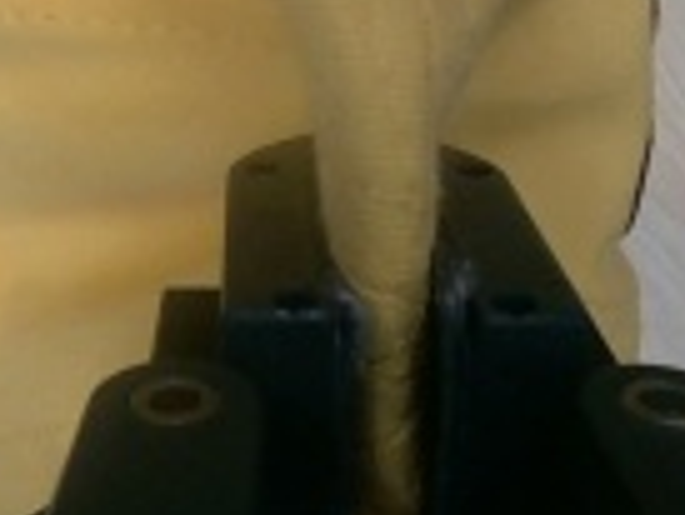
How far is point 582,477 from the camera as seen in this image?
0.075 metres

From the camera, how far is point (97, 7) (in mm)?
122

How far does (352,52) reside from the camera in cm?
8.4

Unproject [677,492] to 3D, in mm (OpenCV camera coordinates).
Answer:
(19, 14, 66)

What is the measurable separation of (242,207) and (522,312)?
27 millimetres

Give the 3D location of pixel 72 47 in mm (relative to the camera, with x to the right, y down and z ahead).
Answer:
(-32, -25, 125)

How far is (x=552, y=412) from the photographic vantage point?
0.264 ft

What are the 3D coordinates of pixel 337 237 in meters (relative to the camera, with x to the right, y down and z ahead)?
(-0.001, -0.002, 0.089)

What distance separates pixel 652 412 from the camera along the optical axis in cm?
7.4

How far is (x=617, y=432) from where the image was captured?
0.072 metres

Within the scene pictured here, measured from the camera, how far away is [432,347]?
0.086 meters

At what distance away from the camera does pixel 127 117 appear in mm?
128

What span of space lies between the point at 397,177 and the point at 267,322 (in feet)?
0.054

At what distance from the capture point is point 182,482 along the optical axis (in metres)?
0.065
